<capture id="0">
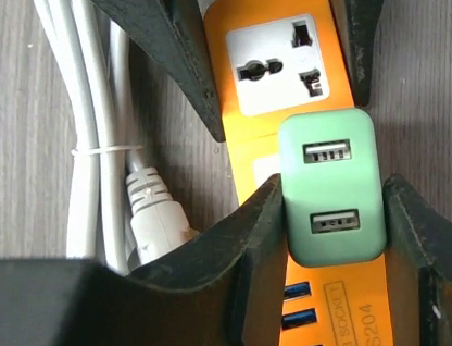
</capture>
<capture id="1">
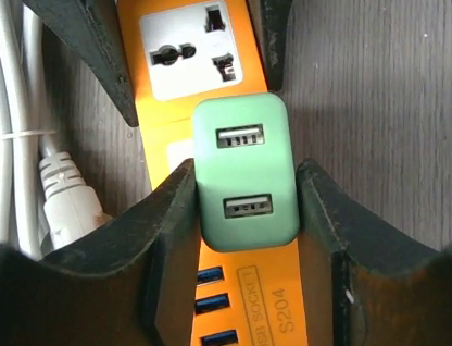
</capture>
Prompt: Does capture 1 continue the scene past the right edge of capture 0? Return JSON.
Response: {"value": "yes"}

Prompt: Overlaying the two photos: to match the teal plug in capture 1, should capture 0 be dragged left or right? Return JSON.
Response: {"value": "left"}

